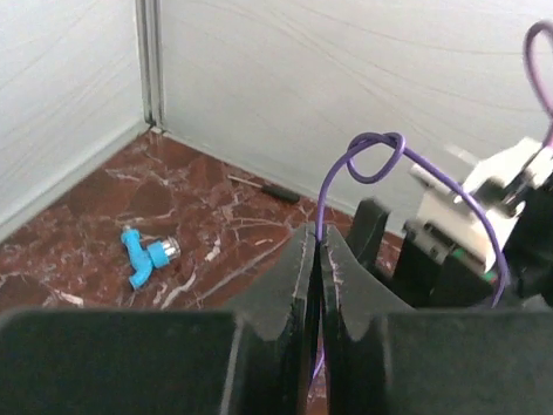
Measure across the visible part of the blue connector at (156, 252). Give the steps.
Physical span: about 7.3 cm
Opposite edges: (130, 258), (180, 248)
Apparent span = sqrt((180 - 130)^2 + (258 - 248)^2) = 51 px
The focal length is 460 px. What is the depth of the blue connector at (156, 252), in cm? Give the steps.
Distance = focal length * physical span / apparent span = 460 * 7.3 / 51 = 65.8 cm
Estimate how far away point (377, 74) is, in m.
0.74
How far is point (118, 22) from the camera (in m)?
0.79
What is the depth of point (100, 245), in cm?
71.2
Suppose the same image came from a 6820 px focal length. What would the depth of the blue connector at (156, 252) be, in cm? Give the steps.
Distance = focal length * physical span / apparent span = 6820 * 7.3 / 51 = 976.2 cm
